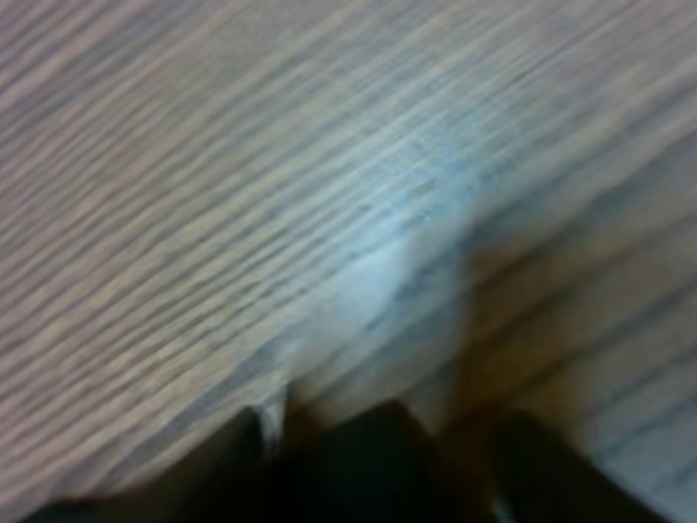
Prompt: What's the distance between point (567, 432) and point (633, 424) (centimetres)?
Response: They're about 1.3cm apart.

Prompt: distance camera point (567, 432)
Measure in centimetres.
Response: It's about 9.2cm away.

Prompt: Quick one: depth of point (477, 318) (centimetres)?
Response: That's 9.8cm.

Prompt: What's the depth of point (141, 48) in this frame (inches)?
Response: I'd estimate 4.8in.

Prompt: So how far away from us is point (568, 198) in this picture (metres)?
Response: About 0.092m from the camera.

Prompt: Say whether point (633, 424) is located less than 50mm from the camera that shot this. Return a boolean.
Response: False

